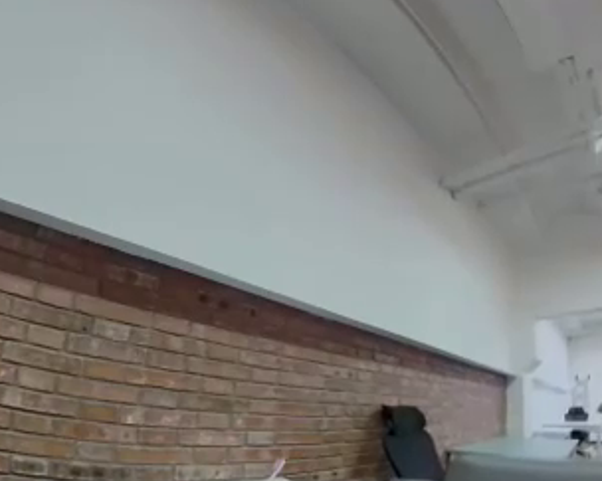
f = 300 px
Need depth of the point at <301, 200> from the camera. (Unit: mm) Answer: 1263 mm.
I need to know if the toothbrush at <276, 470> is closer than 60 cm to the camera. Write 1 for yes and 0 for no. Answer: 0
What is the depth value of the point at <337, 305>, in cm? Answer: 118.0 cm.
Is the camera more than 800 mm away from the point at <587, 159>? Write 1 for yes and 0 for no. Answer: 1
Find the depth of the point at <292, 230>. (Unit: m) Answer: 1.180 m.
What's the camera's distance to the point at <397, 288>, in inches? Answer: 57.8 in.
